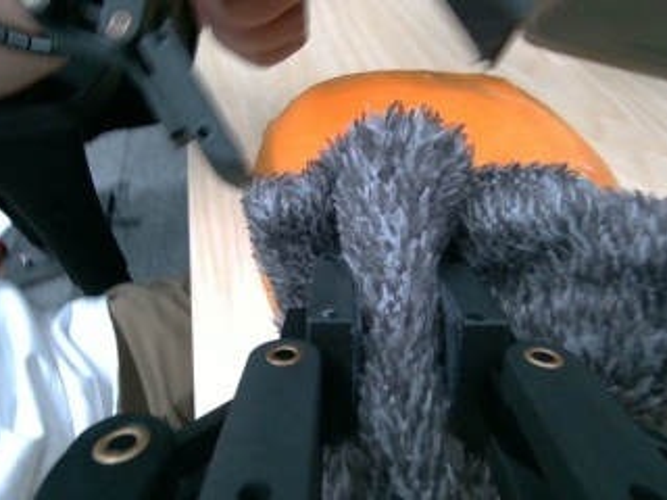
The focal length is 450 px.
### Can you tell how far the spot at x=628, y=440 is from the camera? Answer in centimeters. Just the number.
5.1

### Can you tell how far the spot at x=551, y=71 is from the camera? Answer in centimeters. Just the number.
29.5

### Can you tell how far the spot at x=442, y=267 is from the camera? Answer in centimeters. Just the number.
8.6

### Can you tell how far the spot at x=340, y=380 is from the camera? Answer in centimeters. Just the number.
7.4

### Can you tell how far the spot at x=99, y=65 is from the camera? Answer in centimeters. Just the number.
35.0

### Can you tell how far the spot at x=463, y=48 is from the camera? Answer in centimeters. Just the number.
33.6

